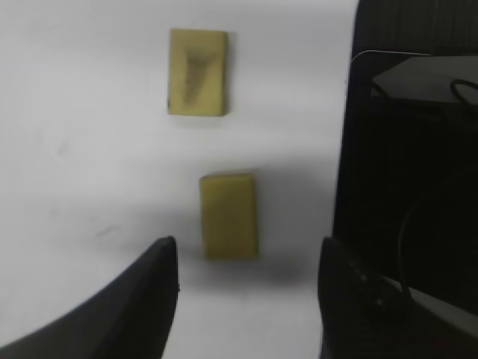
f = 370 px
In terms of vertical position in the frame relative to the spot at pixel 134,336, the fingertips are further up.
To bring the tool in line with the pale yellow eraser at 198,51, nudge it left.
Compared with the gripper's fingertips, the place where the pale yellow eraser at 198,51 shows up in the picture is higher.
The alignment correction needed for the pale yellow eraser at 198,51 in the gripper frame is 1.8 cm left and 6.3 cm up.
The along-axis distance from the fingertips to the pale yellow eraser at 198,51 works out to 4.7 cm.
